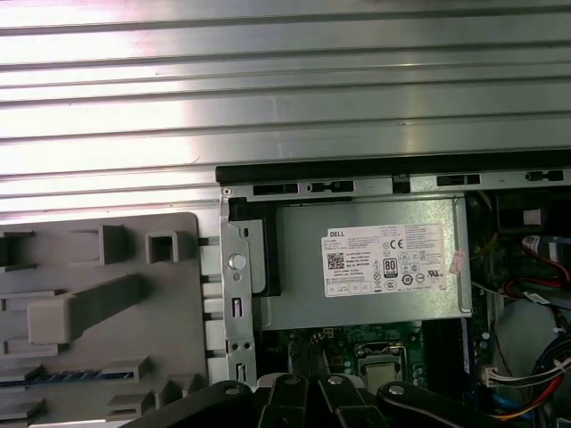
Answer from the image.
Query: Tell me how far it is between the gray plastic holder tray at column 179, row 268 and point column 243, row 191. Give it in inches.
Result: Roughly 7.6 inches.
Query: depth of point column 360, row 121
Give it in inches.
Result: Roughly 15.1 inches.
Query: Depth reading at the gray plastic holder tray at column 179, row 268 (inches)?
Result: Roughly 14.6 inches.
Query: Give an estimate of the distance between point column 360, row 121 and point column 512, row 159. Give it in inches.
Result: Roughly 7.5 inches.
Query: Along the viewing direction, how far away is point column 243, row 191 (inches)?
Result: Roughly 8.3 inches.
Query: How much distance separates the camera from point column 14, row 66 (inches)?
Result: Roughly 15.0 inches.
